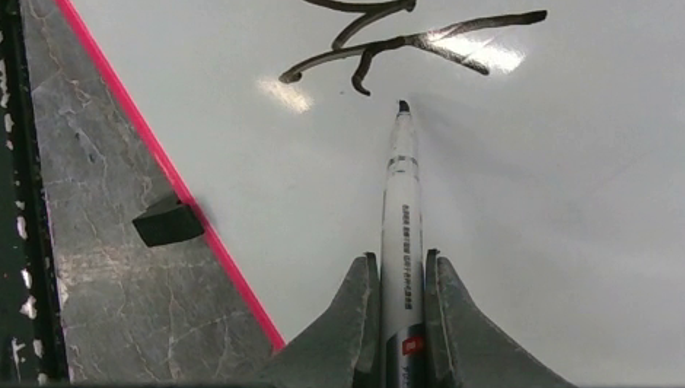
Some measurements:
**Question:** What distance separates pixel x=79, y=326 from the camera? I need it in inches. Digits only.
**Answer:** 10.9

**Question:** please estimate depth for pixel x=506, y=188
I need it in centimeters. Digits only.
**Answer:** 19.2

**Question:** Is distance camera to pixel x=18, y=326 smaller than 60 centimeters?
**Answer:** yes

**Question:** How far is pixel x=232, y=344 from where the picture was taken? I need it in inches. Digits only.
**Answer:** 11.3

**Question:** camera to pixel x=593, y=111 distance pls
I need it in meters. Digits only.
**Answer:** 0.171

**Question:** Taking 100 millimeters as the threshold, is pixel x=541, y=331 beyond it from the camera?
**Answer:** yes

